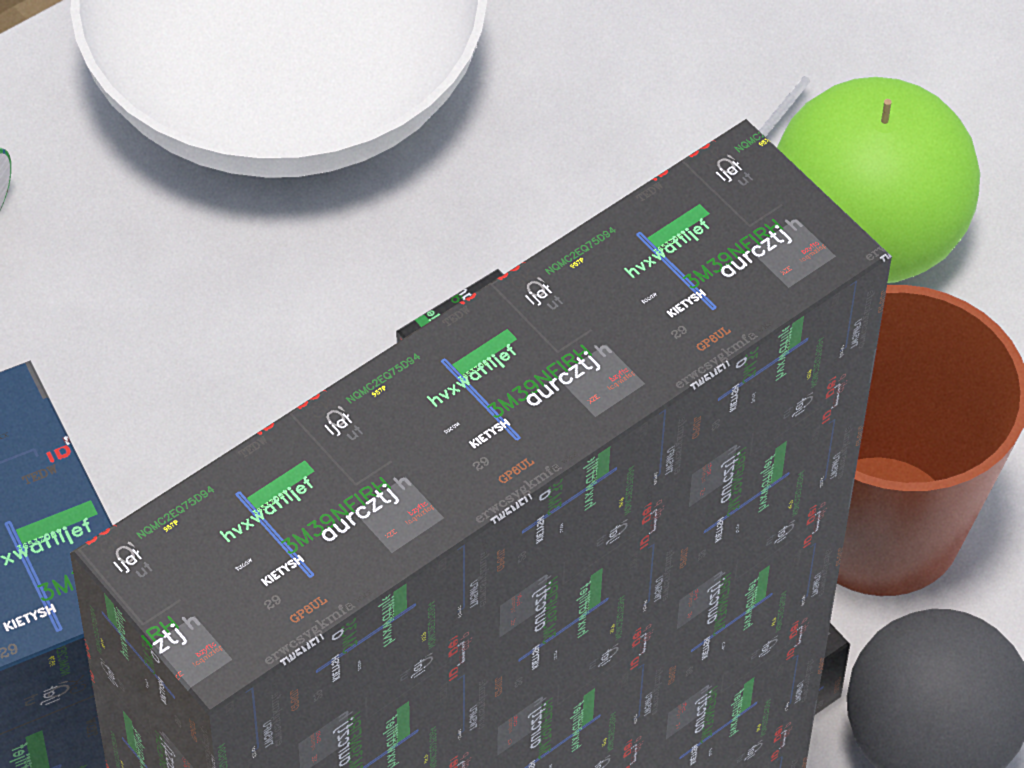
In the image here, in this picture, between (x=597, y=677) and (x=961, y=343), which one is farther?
(x=961, y=343)

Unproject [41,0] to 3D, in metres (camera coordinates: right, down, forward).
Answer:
(-0.330, -0.269, 2.524)

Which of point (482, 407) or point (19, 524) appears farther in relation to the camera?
point (19, 524)

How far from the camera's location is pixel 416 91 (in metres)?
1.257

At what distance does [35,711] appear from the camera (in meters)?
0.994

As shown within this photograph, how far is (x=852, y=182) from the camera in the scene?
1180 mm

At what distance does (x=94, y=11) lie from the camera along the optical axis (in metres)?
1.252

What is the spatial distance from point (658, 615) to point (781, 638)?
7.9cm

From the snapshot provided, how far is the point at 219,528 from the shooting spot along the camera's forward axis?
2.659ft

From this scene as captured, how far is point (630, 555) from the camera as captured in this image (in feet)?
2.873

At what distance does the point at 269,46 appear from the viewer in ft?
4.194

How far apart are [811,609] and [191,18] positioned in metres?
0.408

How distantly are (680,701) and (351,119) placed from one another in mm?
359

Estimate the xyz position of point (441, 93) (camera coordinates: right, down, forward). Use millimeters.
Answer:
(-24, -98, 1216)

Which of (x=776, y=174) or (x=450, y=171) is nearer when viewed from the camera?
(x=776, y=174)

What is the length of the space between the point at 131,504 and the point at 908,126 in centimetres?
28.4

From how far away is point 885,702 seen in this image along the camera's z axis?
3.555 ft
